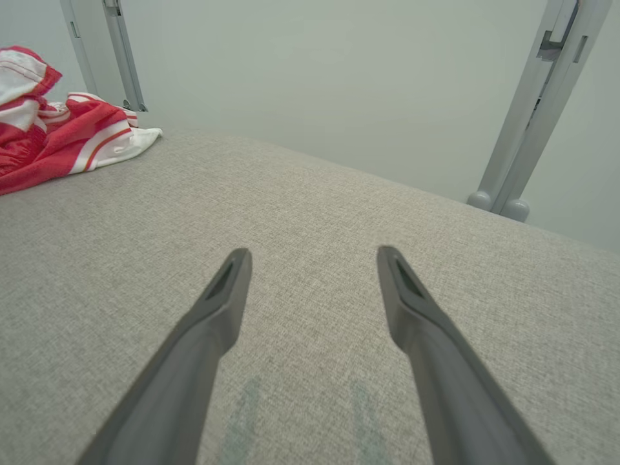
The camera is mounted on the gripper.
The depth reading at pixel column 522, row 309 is 0.19 m.
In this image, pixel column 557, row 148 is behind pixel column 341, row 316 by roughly 0.30 m.
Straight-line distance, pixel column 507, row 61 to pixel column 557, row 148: 0.15 m.
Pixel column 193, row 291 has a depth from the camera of 0.18 m.
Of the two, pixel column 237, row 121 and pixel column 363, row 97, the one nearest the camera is pixel column 363, row 97.
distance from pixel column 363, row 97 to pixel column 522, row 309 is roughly 0.48 m
